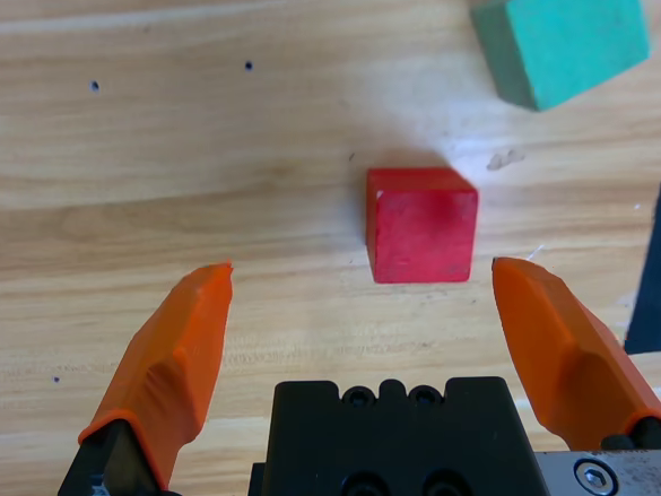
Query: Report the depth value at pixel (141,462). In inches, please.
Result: I'd say 3.2 inches.
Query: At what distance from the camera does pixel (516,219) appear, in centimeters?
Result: Somewhere near 21.8 centimeters.
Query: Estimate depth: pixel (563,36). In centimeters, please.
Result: I'd estimate 14.8 centimeters.
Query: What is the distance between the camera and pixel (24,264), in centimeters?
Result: Close to 22.6 centimeters.
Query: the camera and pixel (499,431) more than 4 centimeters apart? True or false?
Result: True
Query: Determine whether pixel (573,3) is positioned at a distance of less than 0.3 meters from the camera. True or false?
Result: True
